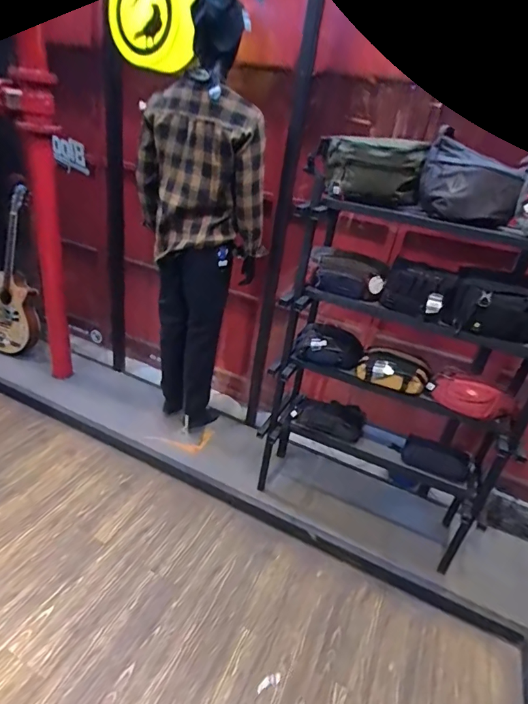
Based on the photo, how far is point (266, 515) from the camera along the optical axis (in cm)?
193.6

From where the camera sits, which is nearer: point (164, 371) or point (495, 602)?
point (495, 602)

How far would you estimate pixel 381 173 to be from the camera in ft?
4.52

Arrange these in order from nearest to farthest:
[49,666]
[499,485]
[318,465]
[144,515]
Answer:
[49,666], [144,515], [318,465], [499,485]

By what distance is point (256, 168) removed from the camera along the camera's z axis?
1.62 m

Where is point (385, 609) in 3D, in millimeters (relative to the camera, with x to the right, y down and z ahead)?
(463, 983, 1650)

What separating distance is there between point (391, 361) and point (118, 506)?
1.30 meters

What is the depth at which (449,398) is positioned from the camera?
4.972 feet

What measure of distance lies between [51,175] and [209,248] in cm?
112.1

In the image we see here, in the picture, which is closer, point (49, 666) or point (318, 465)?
point (49, 666)

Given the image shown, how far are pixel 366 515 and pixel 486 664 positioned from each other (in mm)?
624

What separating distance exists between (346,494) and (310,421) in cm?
47.5

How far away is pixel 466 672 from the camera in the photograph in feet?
4.92

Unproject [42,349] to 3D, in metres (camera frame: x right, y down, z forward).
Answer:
(-1.344, -0.015, 2.581)

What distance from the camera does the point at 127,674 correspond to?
1.33 m

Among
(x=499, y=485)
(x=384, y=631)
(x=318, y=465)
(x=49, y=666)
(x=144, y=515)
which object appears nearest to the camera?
(x=49, y=666)

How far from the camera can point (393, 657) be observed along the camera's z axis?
59.38 inches

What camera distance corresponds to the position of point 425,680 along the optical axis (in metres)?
1.46

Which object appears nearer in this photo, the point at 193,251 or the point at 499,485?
the point at 193,251

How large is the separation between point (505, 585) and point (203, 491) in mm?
1317

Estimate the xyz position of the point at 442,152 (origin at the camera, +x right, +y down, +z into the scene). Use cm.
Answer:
(51.1, -57.1, 125.7)

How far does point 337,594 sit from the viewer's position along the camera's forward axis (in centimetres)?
166.5

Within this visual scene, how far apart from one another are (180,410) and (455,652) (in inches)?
59.84
